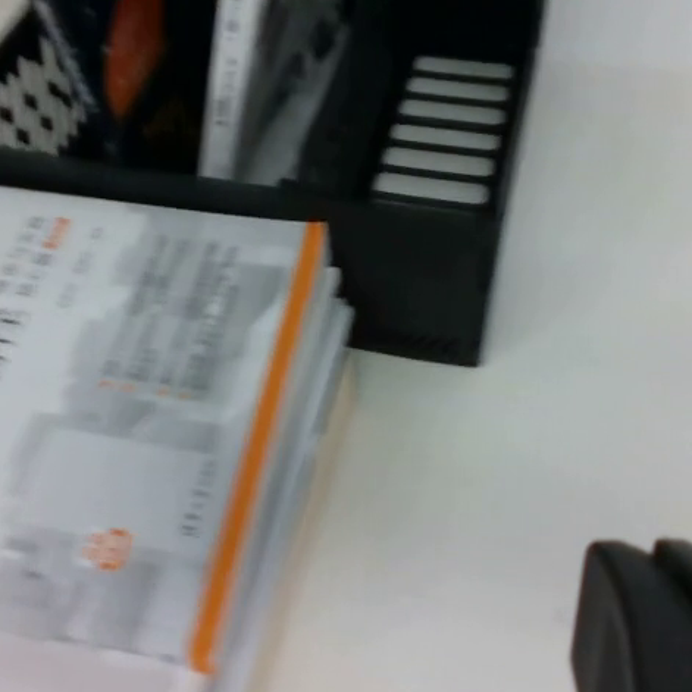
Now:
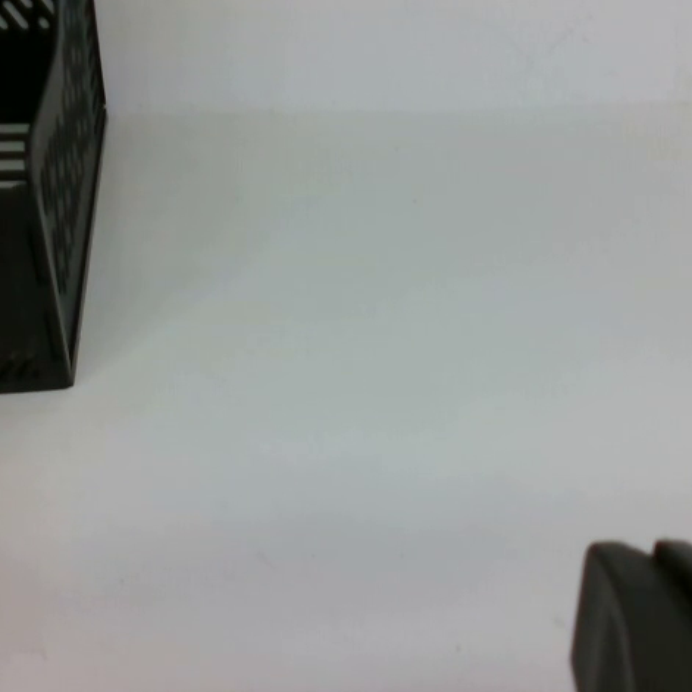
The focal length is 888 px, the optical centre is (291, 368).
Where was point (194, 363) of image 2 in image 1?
[597, 364]
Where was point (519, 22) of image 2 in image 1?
out of view
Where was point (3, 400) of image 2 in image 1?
[425, 366]
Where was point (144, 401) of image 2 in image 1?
[546, 394]
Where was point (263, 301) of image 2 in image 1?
[674, 309]
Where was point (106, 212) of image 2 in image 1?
[530, 178]
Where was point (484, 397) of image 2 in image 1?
out of view
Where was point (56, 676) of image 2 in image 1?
[453, 629]
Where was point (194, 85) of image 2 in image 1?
[640, 39]
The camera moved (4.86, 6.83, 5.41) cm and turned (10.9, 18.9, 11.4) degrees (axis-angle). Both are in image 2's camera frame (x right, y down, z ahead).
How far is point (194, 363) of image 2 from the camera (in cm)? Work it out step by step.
In image 1: (597, 364)
Lens distortion: small
Without the rotation = (597, 364) rotated by (-10.9, -18.9, -11.4) degrees = (306, 501)
Shift in y = 501 - 363 = 138 px
Pixels from centre = 501 - 368 = 133 px
Depth = (focal length * move down - pixels from centre * move ahead) / shift = (888 * 6.83 - 133 * 5.41) / 138 = (6065.04 - 719.53) / 138 = 5345.51 / 138 = 38.7 cm
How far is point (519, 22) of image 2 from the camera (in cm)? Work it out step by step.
In image 1: out of view, so can't triangulate
Depth by eye ~ 55.7 cm
